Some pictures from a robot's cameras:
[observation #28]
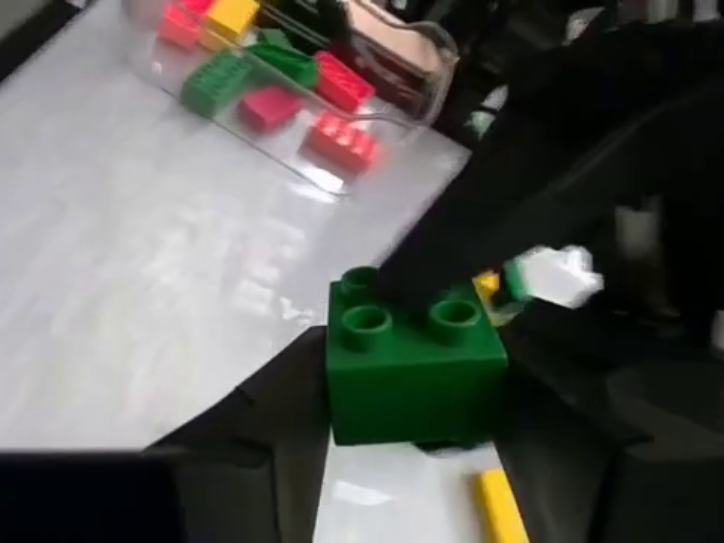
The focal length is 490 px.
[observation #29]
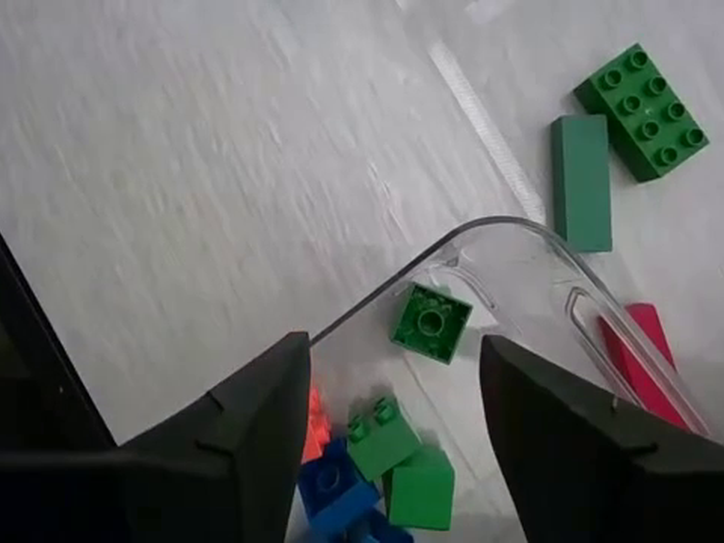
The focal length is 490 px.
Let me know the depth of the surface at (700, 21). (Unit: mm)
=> about 269 millimeters
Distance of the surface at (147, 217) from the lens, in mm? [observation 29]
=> about 267 millimeters
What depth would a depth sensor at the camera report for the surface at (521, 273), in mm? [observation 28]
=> about 477 millimeters
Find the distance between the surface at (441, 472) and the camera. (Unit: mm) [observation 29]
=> about 237 millimeters
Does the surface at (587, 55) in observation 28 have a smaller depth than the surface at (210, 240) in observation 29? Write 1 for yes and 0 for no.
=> 1
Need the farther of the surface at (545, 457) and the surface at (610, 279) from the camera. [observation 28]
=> the surface at (610, 279)
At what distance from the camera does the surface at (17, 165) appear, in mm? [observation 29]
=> about 266 millimeters
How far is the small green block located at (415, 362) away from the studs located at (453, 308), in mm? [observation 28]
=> about 15 millimeters
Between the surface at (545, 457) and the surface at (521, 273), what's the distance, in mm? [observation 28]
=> about 421 millimeters
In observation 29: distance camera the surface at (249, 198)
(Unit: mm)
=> about 267 millimeters
